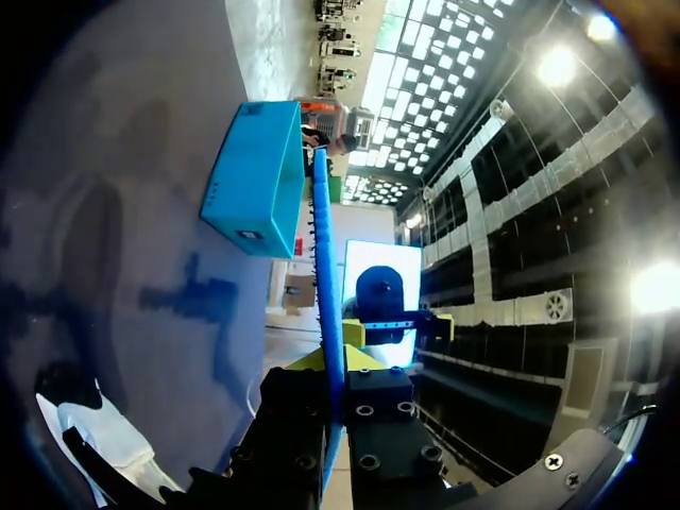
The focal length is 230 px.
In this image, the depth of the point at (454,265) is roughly 6.275 meters.
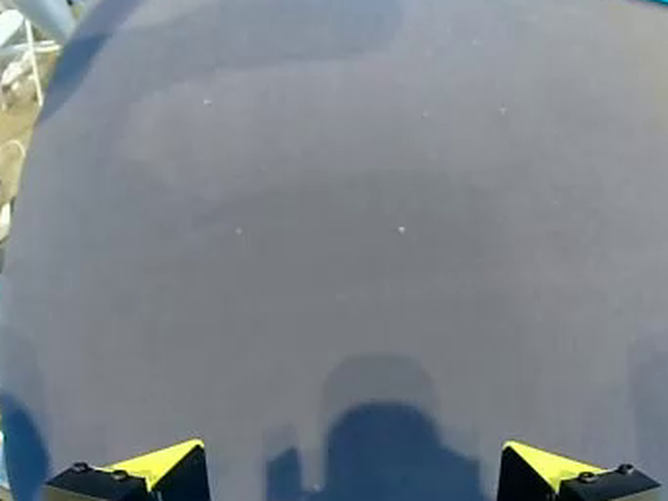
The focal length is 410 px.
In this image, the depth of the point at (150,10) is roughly 0.400 meters.
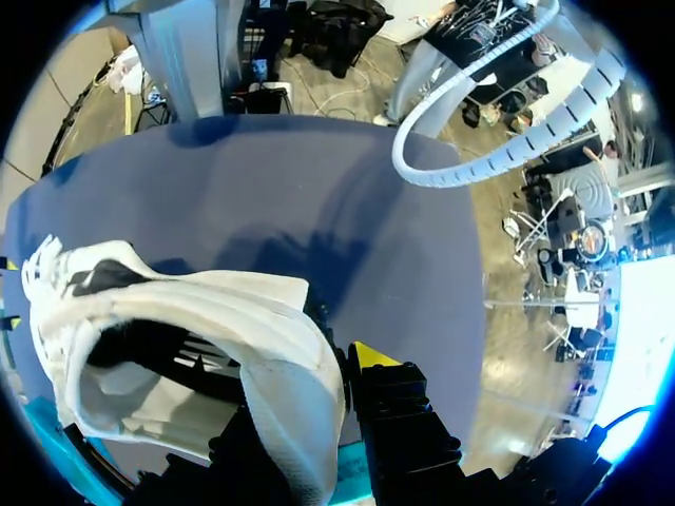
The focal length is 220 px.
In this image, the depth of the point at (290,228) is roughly 0.339 meters.
